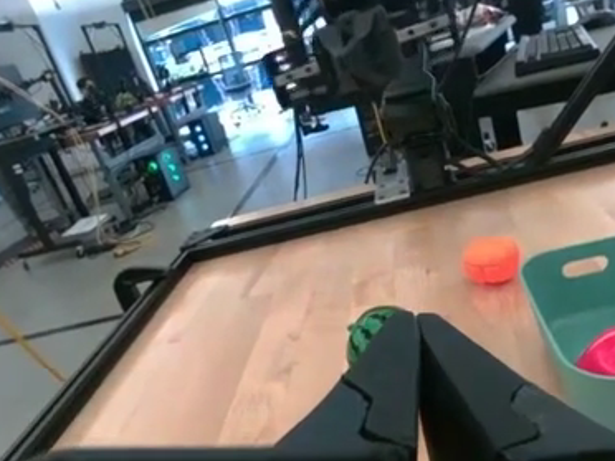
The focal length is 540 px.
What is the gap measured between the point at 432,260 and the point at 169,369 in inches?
11.31

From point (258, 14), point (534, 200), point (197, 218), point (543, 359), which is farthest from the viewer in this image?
point (258, 14)

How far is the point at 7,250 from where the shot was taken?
434.1cm

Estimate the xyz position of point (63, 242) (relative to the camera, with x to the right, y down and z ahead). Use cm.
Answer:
(-171.3, 8.6, 401.3)

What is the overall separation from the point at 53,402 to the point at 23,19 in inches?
207.54

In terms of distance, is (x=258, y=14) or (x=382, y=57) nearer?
(x=382, y=57)

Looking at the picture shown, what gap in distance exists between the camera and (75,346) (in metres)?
2.648

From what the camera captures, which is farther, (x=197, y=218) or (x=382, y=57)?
(x=197, y=218)

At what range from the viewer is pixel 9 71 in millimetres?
4153

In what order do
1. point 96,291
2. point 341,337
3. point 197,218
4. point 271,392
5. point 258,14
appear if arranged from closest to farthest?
point 271,392 < point 341,337 < point 96,291 < point 197,218 < point 258,14

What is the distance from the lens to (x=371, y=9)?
466 mm

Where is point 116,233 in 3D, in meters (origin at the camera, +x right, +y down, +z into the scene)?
(-1.365, 0.028, 4.061)

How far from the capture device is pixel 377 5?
1.636 feet

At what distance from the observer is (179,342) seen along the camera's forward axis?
57.6cm

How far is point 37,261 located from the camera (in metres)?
4.270

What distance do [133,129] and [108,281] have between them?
1.795 meters

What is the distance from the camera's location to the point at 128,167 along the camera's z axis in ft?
15.064

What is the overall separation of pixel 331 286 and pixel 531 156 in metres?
0.331

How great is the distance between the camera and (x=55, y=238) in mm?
4079

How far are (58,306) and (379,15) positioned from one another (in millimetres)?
3202

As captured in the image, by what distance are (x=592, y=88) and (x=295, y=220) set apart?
447 millimetres

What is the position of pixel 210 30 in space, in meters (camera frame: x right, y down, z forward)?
(-0.843, -1.786, 4.961)

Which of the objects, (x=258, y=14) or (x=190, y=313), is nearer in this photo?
(x=190, y=313)
